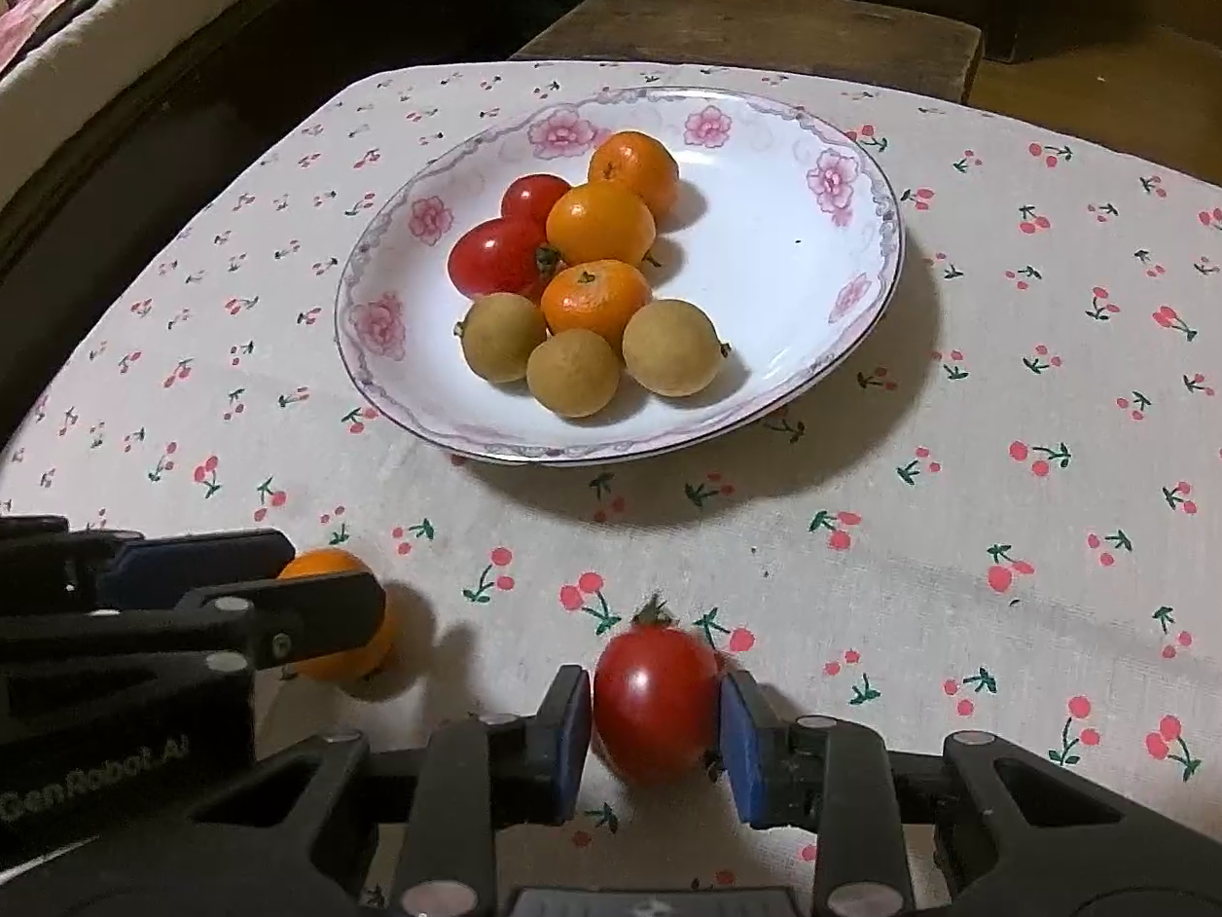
hey, quick one: if someone slid the cherry tomato at column 657, row 706 over to the cherry-print cloth at column 1083, row 387, would it be getting closer to the camera or farther from it?
Farther.
Should the cherry-print cloth at column 1083, row 387 be slid right or left to be centred horizontally, assuming the camera doesn't move?
Left.
Which way must the cherry tomato at column 657, row 706 move to reach the cherry-print cloth at column 1083, row 387, left or right?
Right.
Using the cherry-print cloth at column 1083, row 387 as the origin, is the cherry tomato at column 657, row 706 up or down along the image's vertical axis?
Down.
Is the width of the cherry tomato at column 657, row 706 under 1.4 cm?
No.
